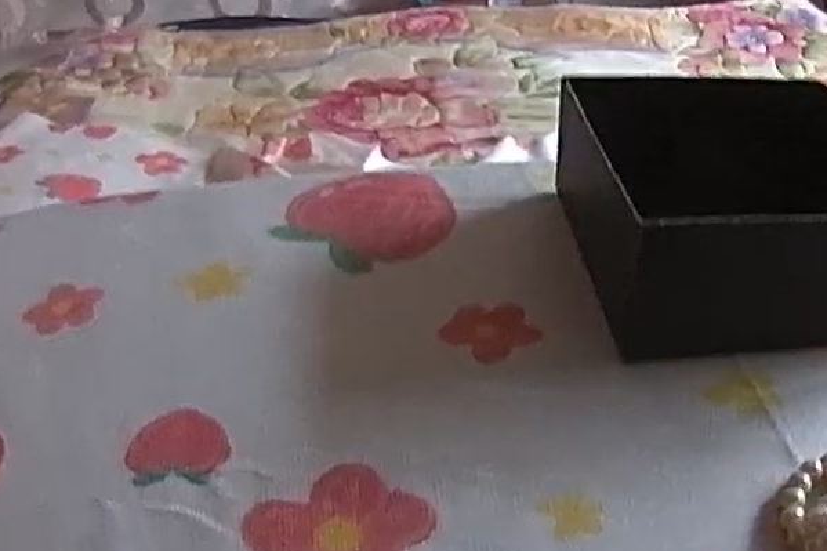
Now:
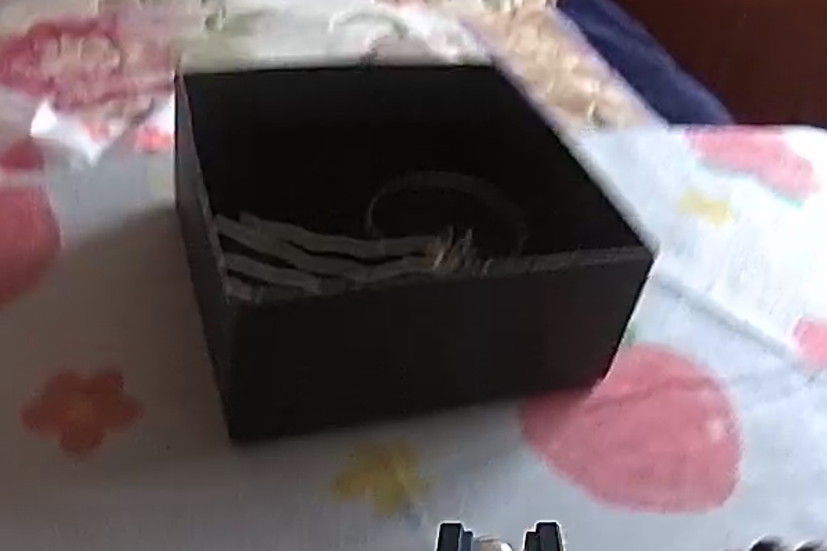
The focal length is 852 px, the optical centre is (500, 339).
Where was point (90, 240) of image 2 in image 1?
[481, 215]
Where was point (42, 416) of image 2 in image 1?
[454, 334]
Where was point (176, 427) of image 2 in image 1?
[571, 347]
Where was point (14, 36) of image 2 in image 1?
[335, 92]
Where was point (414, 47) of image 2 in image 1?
hidden
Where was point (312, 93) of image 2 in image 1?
[672, 101]
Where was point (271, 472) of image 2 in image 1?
[653, 383]
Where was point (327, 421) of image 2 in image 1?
[699, 347]
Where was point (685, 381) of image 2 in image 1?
out of view
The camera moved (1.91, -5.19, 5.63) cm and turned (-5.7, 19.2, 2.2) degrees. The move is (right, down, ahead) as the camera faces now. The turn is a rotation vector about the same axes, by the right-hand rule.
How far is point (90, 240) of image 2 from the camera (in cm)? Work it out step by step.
Same point in image 1: (481, 215)
Lens distortion: too large to triangulate
Estimated depth ~ 28.6 cm
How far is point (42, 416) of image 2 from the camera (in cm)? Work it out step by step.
Same point in image 1: (454, 334)
Lens distortion: too large to triangulate
Estimated depth ~ 22.7 cm
